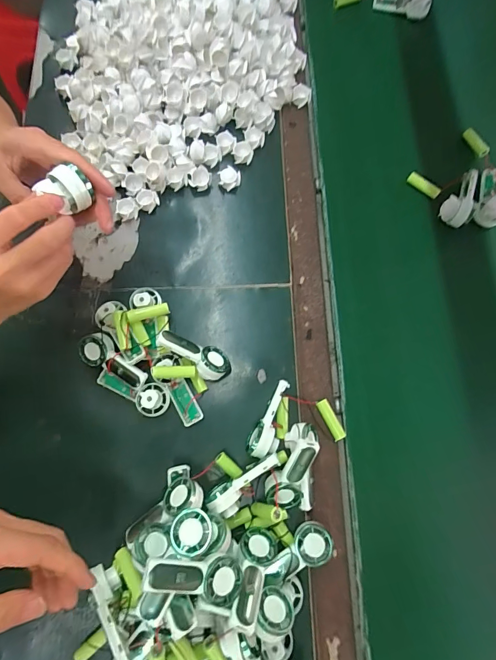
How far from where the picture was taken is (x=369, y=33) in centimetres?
68.3

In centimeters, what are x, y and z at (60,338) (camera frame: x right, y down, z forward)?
(-25.2, 1.1, 48.2)

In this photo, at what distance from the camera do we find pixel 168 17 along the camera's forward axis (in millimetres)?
531

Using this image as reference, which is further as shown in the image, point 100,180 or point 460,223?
point 460,223

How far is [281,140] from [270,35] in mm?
188

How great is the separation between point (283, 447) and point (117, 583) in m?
0.220

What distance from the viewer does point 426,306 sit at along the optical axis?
59.8cm

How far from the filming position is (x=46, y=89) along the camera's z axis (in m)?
0.586

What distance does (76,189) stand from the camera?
312 millimetres

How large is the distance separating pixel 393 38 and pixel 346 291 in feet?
1.700

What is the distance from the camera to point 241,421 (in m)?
0.452

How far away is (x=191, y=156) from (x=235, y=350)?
0.982 ft

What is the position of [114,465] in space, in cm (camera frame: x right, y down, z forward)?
(-16.6, 16.7, 44.9)

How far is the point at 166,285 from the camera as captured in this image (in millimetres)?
496

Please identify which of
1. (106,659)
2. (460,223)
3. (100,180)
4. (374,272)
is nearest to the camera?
(100,180)

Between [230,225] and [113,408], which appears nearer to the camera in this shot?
[113,408]

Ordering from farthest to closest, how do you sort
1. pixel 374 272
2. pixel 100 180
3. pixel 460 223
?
pixel 374 272, pixel 460 223, pixel 100 180

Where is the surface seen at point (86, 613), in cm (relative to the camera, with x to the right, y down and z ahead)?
(-18.1, 31.7, 40.9)

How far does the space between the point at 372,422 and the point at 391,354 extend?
12.4 cm

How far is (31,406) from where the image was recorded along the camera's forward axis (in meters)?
0.464

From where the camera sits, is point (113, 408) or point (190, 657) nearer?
point (190, 657)

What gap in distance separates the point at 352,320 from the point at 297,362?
0.637 feet

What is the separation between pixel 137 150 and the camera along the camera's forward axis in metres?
0.518
